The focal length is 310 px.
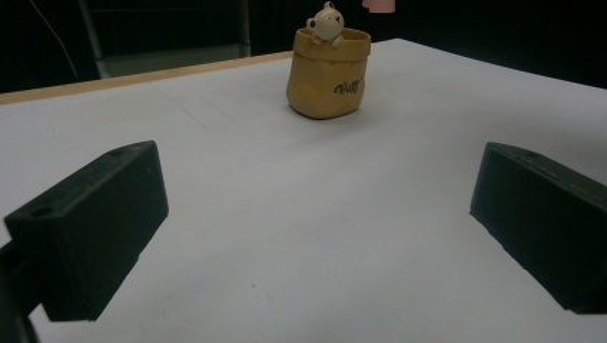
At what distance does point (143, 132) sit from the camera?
0.277 m

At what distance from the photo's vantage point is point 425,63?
1.734ft

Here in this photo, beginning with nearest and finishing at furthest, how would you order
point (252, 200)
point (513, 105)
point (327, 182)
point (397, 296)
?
point (397, 296)
point (252, 200)
point (327, 182)
point (513, 105)

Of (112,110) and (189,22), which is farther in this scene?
(189,22)

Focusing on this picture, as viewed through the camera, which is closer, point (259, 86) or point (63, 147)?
point (63, 147)

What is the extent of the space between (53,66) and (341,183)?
62.02 inches

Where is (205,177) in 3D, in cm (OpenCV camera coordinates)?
(-7.1, 0.5, 22.7)

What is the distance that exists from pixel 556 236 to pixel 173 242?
0.170 m

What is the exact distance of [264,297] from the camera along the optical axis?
0.150 metres

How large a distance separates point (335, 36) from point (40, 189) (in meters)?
0.253

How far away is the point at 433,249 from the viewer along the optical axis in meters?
0.183

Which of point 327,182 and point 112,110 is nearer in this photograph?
point 327,182

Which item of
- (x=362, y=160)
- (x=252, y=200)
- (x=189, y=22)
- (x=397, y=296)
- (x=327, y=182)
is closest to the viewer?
(x=397, y=296)

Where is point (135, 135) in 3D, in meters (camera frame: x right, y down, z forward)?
(-0.148, -0.032, 0.273)

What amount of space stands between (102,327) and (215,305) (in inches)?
1.87

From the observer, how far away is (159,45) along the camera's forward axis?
1.536 m

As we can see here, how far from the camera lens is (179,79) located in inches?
15.71

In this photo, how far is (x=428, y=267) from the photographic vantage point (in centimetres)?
17.1

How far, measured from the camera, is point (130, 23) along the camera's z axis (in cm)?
141.2

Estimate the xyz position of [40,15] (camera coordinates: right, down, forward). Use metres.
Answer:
(-1.019, -0.610, 1.201)

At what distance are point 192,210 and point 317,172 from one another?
0.315 feet

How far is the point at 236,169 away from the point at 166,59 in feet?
5.268

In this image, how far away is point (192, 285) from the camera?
15.4cm
